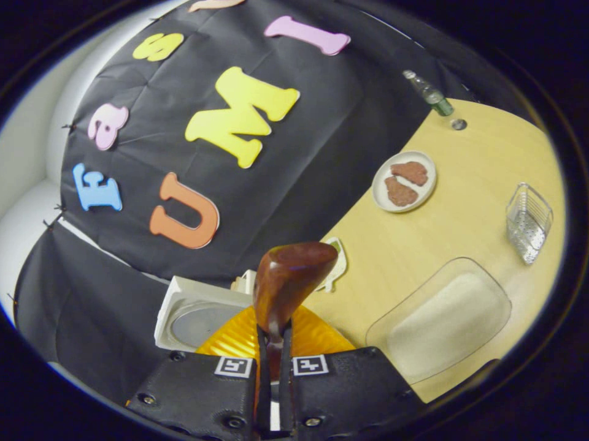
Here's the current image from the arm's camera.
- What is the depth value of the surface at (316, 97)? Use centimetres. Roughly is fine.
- Around 55 centimetres.
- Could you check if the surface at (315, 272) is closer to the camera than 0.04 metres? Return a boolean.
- false
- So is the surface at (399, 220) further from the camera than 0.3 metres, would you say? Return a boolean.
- true
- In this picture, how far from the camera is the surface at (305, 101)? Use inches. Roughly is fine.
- Roughly 22 inches from the viewpoint.
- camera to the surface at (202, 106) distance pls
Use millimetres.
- Its depth is about 546 millimetres.
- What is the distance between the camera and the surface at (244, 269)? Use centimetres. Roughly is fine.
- Close to 86 centimetres.
